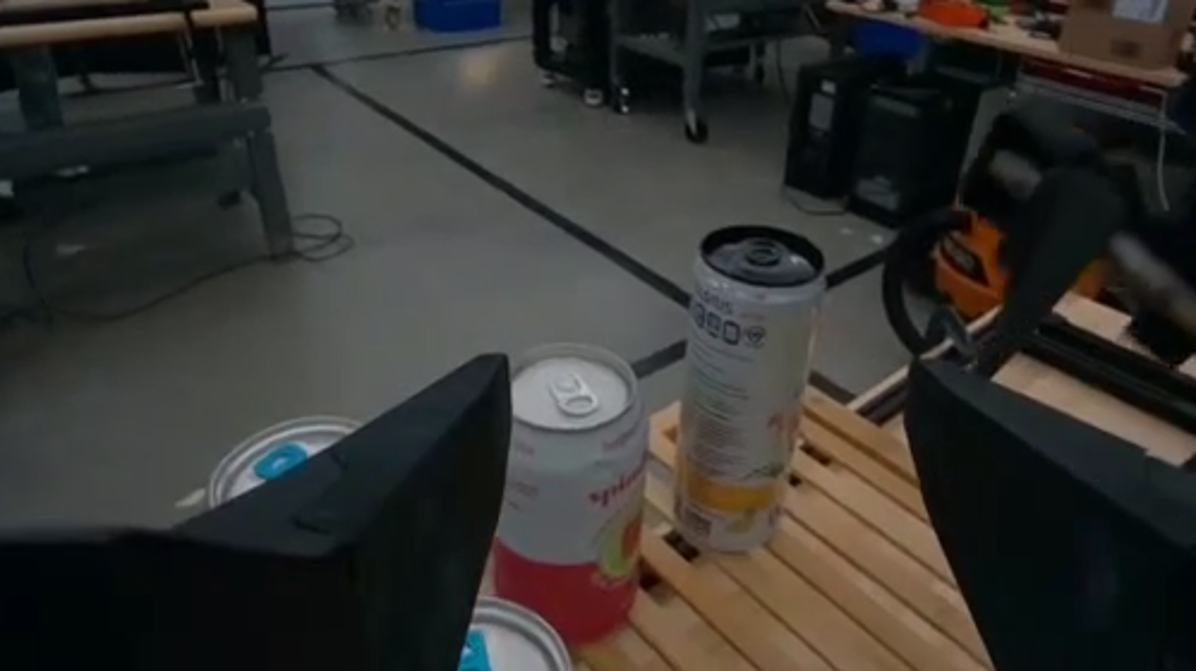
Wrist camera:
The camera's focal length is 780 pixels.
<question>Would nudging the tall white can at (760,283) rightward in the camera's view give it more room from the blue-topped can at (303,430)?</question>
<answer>Yes.</answer>
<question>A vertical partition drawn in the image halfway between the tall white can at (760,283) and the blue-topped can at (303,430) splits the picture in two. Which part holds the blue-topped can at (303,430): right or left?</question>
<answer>Left.</answer>
